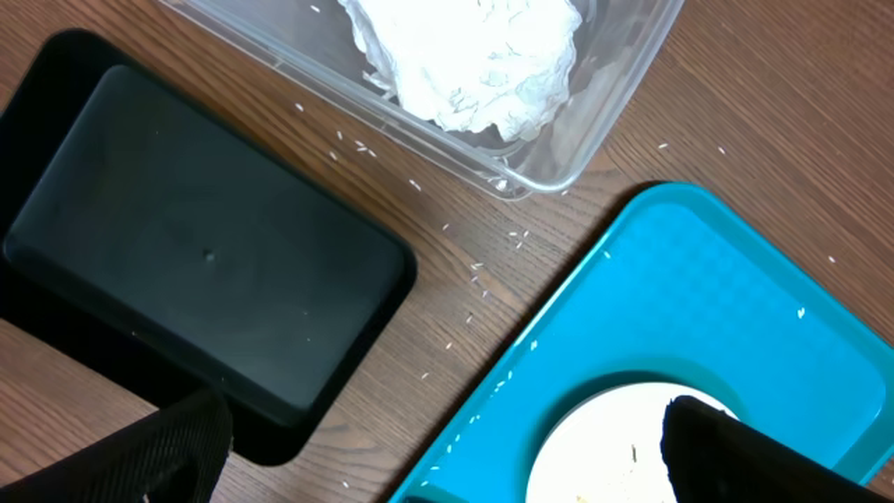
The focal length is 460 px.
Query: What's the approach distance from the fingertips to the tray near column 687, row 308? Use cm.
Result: 22.9 cm ahead.
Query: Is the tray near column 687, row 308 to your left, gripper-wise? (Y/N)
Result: N
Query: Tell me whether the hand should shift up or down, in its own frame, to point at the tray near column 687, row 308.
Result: Shift down.
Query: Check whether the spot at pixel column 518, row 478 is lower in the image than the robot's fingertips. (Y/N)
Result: Y.
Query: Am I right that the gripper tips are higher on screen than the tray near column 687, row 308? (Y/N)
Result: N.
